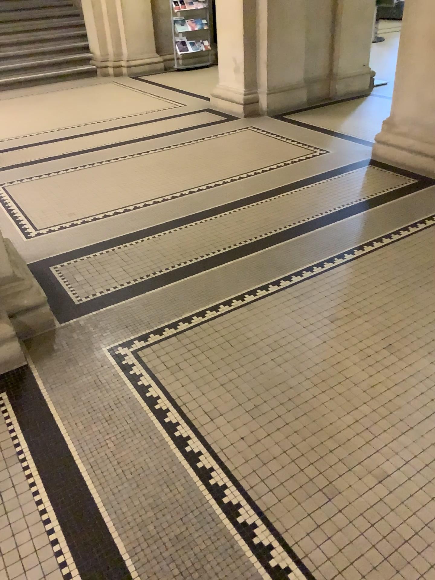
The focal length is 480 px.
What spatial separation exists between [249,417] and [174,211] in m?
2.02

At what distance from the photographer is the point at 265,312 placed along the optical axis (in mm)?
2385

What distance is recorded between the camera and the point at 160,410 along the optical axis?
1.87 meters

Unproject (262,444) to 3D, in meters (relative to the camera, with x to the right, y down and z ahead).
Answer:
(0.16, 0.57, 1.71)

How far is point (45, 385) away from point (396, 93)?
11.3 ft

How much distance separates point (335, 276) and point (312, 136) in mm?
2760

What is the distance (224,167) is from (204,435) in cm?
292

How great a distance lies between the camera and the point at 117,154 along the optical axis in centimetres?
471

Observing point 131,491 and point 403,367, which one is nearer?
point 131,491

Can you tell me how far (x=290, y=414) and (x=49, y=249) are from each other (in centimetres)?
198

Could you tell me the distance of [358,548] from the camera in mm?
1392

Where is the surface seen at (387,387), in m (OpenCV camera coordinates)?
(0.68, 0.41, 1.90)

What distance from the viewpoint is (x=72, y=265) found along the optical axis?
2887 millimetres

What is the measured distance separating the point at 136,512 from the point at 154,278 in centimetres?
141

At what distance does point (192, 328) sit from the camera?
2299mm

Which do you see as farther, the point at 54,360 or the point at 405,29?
the point at 405,29

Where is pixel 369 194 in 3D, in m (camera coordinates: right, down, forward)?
(1.13, -0.66, 3.56)

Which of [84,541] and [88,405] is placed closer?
[84,541]

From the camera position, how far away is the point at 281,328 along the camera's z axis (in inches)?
89.4

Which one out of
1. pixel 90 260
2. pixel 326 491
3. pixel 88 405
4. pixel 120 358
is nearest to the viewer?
pixel 326 491

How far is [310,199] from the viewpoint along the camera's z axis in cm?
356

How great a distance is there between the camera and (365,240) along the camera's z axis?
9.75 ft

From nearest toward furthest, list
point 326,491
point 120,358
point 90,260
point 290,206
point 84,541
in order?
point 84,541
point 326,491
point 120,358
point 90,260
point 290,206
